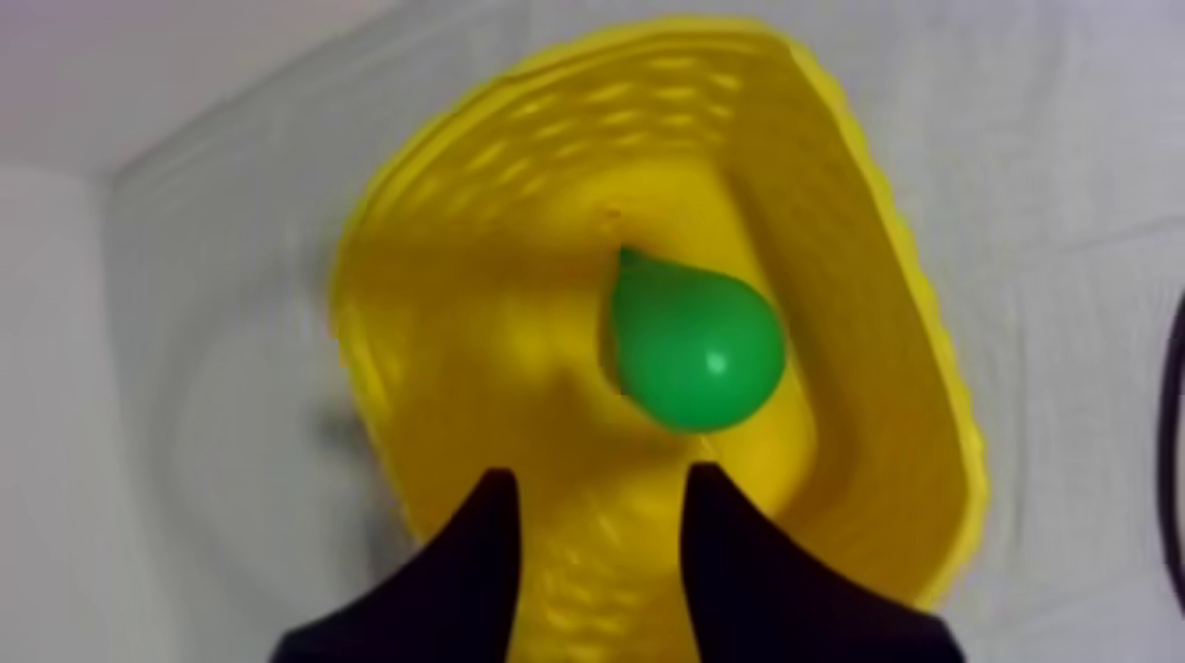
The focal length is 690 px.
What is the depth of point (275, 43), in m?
0.360
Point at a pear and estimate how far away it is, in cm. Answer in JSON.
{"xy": [693, 341], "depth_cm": 24.7}
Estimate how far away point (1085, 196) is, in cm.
27.0
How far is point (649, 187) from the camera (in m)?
0.318
